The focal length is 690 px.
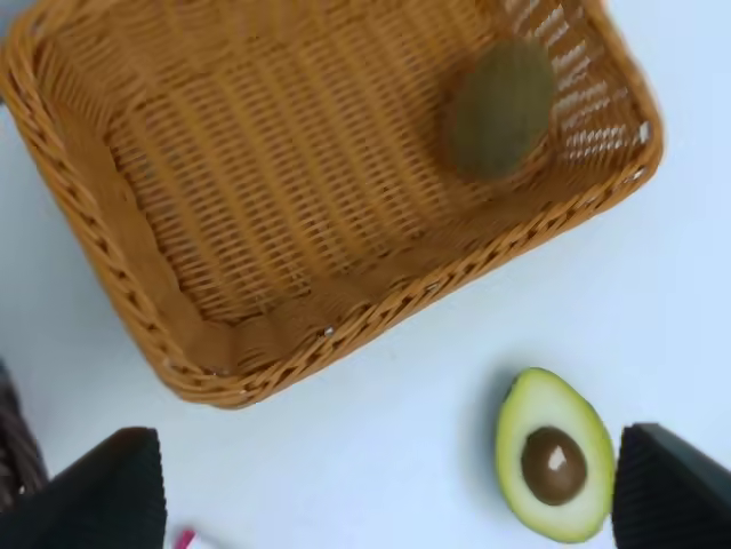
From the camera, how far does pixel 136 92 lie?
352 millimetres

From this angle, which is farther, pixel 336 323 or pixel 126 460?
pixel 336 323

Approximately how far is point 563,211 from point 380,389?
140 mm

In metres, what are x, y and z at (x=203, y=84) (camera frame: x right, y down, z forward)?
(-0.089, -0.103, 0.369)

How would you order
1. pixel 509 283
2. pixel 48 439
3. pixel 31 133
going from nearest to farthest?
pixel 31 133
pixel 48 439
pixel 509 283

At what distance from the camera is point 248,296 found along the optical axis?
1.191ft

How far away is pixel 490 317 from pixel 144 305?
0.683ft

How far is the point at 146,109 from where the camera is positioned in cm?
35.8

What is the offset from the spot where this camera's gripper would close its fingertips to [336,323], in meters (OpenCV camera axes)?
(-0.019, -0.011, 0.179)

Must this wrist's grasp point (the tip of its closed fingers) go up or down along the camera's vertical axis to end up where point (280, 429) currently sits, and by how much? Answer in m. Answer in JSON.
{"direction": "down", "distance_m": 0.049}

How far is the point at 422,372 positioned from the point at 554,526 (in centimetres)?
10.4

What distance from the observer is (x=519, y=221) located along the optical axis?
12.98 inches

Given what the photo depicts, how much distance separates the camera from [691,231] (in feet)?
1.48

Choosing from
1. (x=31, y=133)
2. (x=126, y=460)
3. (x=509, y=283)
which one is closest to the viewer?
(x=126, y=460)

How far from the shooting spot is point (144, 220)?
0.35 meters

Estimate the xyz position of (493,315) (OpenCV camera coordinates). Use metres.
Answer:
(0.072, 0.021, 0.408)

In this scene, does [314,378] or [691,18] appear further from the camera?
[691,18]

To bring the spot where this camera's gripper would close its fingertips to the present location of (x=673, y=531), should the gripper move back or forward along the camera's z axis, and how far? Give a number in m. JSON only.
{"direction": "back", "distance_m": 0.022}

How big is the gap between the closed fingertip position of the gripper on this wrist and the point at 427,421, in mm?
272

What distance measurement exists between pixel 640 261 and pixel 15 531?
41.5cm

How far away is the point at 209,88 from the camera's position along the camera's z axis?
0.37m

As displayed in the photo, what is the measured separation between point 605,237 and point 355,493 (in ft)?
0.71

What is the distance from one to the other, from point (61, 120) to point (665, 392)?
369 mm

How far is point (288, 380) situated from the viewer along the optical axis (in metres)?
0.29

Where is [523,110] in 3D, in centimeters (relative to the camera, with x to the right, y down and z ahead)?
(7.9, -8.7, 36.0)

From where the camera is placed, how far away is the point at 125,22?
325 mm

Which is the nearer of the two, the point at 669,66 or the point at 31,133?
the point at 31,133
